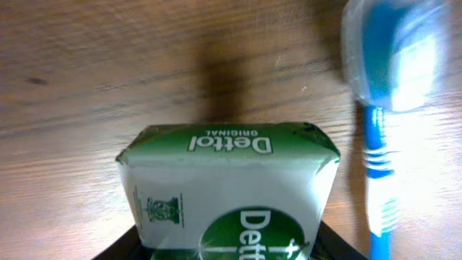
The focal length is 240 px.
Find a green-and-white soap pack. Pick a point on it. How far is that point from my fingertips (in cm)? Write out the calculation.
Where the fingertips would meet: at (229, 213), depth ≈ 9.5 cm
Green-and-white soap pack: at (228, 183), depth ≈ 5.9 cm
Ahead = object depth − fingertip depth = 5.9 − 9.5 = -3.6 cm
Right of the fingertips ≈ 0.0 cm
Down from the fingertips ≈ -2.0 cm
Straight-line distance = √(ahead² + right² + down²) = √((-3.6)² + 0.0² + (-2.0)²) = 4.1 cm
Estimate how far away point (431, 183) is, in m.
0.113
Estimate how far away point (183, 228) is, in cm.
6.4
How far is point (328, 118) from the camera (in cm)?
9.7
